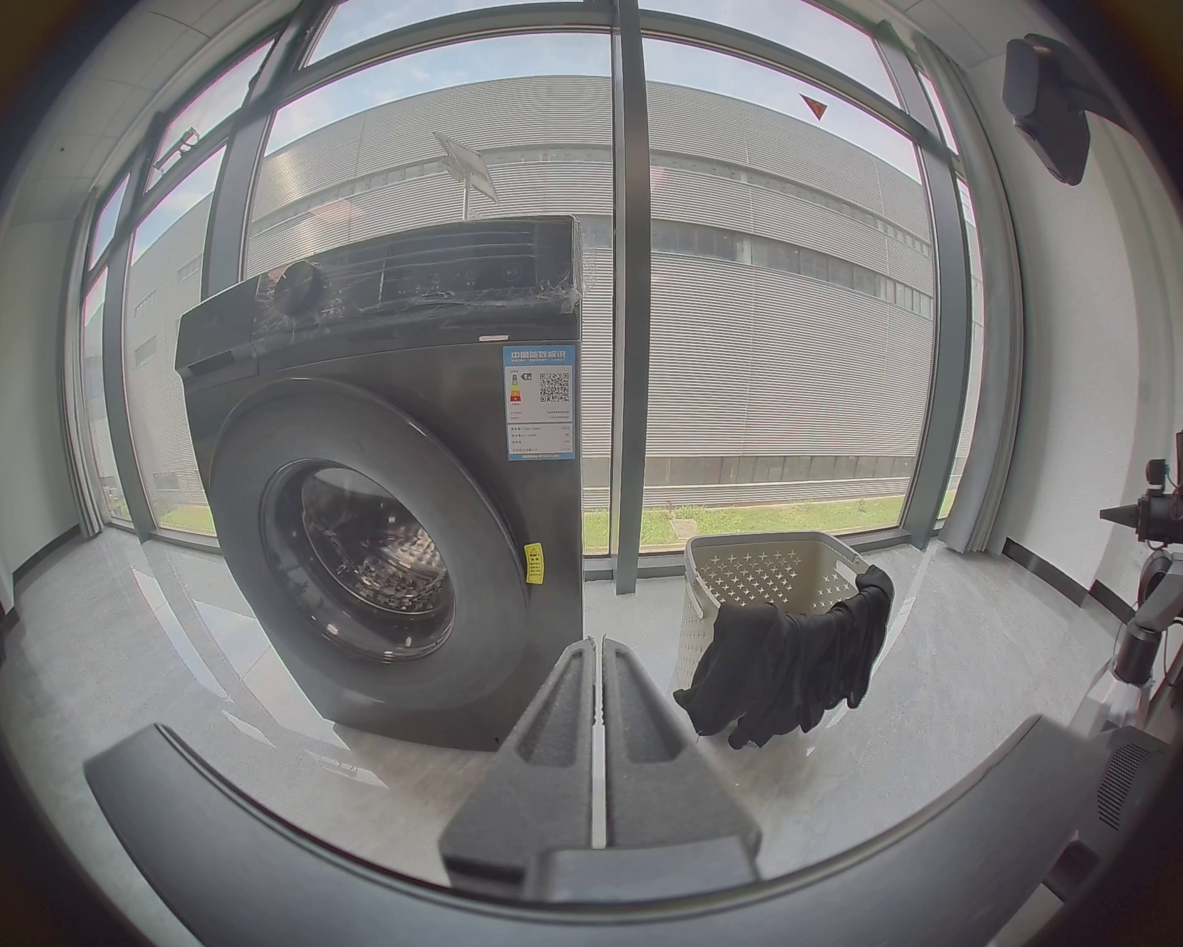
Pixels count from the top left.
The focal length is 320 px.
How far into the scene is the laundry basket, counting from the camera?
Answer:
~665 millimetres
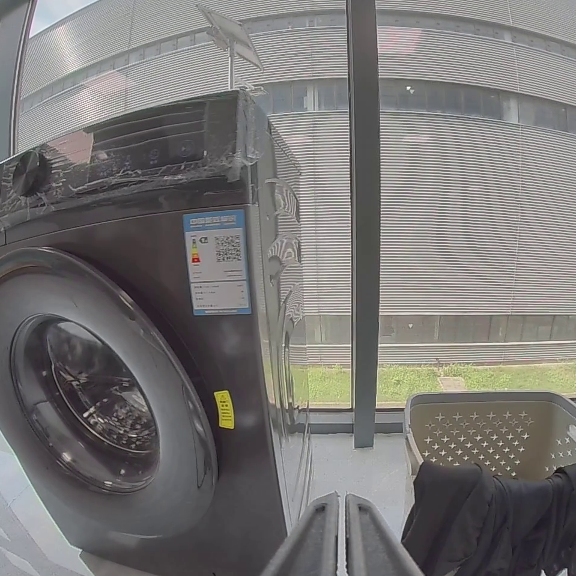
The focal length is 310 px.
How far into the scene is the blue-and-white sticker, counting from the camera?
Answer:
~295 millimetres
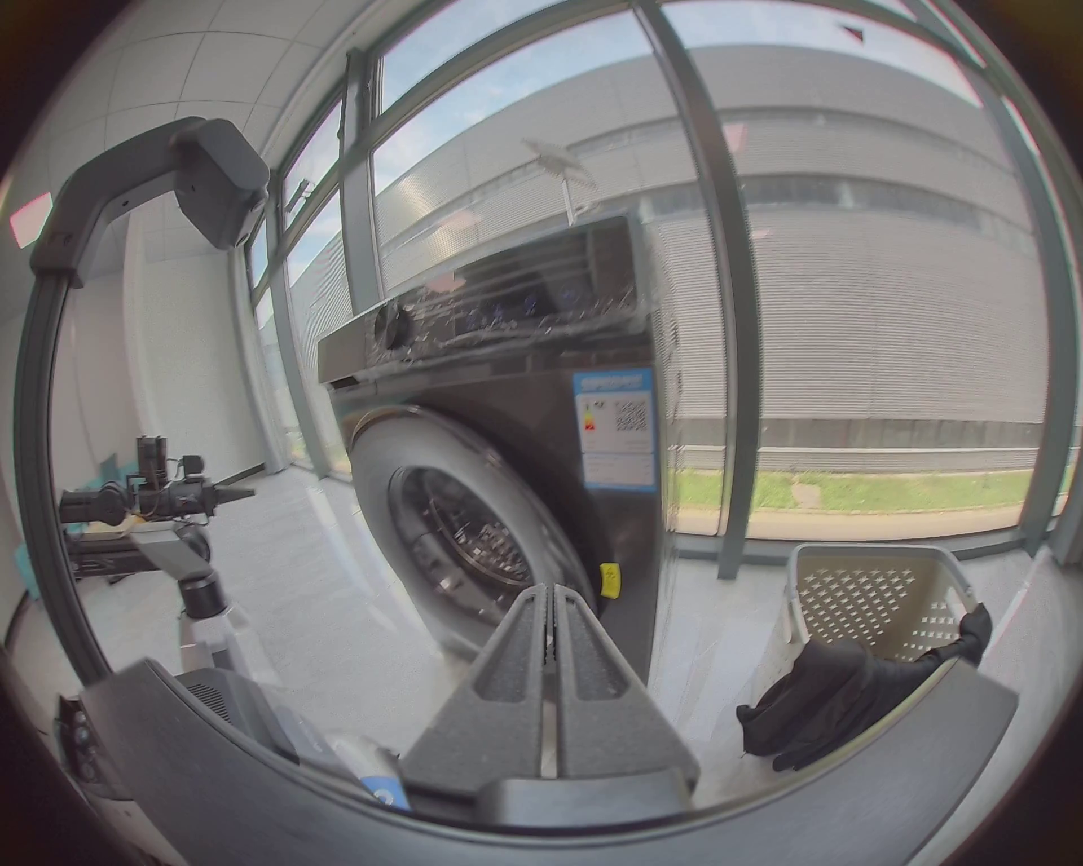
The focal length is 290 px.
How far into the scene is the blue-and-white sticker near (615, 401), counting from the camera?
Answer:
~234 millimetres
